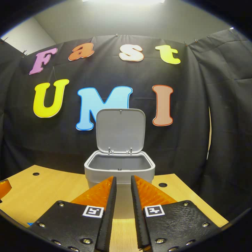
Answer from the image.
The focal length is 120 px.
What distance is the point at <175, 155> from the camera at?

The camera is 0.748 m from the point at <175, 155>.

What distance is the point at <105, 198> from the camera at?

The camera is 0.080 m from the point at <105, 198>.

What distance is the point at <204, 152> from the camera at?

The camera is 0.654 m from the point at <204, 152>.

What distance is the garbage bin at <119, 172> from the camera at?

The camera is 0.252 m from the garbage bin at <119, 172>.

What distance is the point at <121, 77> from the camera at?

The camera is 0.657 m from the point at <121, 77>.

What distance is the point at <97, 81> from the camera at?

The camera is 0.646 m from the point at <97, 81>.

